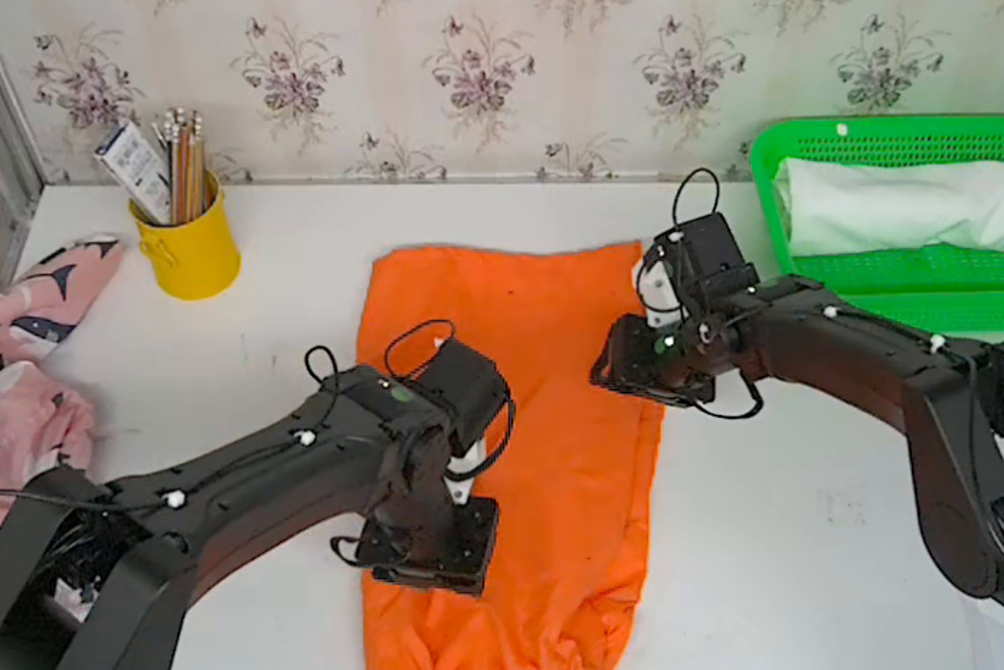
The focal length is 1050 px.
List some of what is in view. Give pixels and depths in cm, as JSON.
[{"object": "white shorts", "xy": [821, 206], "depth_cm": 112.7}, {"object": "yellow pencil cup", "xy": [196, 258], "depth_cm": 106.5}]
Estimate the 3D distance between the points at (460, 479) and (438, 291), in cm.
36.4
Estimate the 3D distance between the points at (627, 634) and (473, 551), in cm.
17.8
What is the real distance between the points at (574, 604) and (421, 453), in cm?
30.1
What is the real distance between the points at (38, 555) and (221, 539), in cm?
8.0
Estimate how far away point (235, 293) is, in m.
1.123
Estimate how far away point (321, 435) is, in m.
0.603
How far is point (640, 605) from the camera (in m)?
0.904
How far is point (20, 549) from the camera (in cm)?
47.8
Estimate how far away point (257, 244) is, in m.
1.184
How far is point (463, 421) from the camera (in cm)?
74.5
